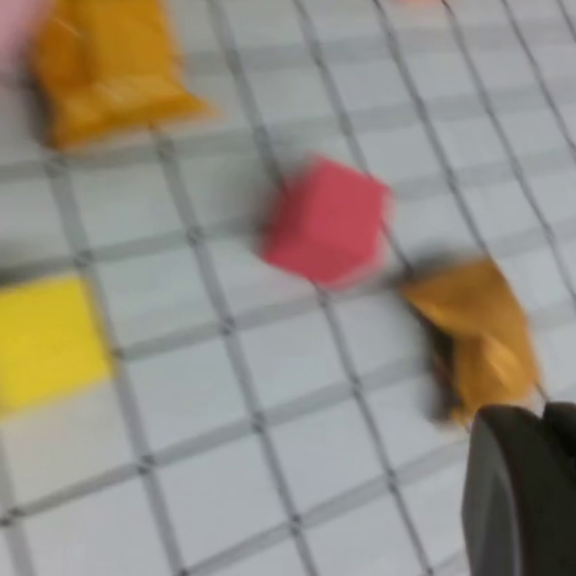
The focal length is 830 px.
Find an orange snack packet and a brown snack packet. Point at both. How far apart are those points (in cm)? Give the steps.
Orange snack packet: pixel (107, 55), depth ~ 31.0 cm
Brown snack packet: pixel (476, 336), depth ~ 33.5 cm
Gap in the image plane ~ 18.1 cm
Depth gap = 33.5 - 31.0 = 2.5 cm
Total distance = sqrt(gap in the image plane**2 + depth gap**2) = sqrt(18.1**2 + 2.5**2) = 18.3 cm
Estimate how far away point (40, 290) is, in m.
0.261
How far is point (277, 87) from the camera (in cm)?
38.2
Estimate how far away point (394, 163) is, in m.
0.392
